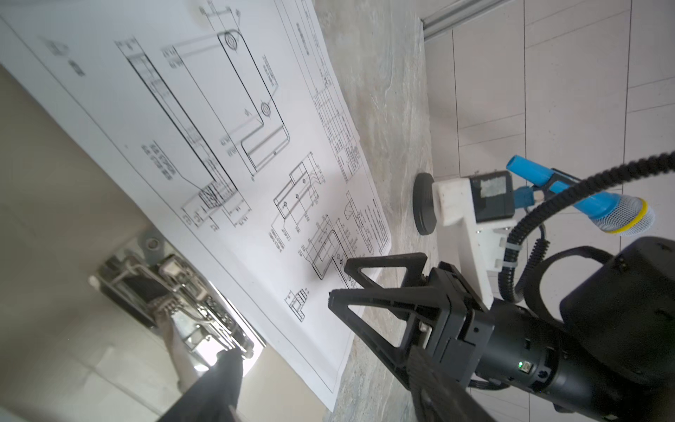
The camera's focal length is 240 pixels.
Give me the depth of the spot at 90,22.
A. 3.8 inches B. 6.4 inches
A
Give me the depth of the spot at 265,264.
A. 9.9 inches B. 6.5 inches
B
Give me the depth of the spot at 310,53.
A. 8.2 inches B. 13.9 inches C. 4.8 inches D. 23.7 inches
A
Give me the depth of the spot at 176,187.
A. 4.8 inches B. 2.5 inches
A
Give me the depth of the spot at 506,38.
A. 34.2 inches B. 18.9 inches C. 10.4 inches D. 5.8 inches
B
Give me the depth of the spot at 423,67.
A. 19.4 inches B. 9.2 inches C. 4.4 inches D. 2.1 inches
A
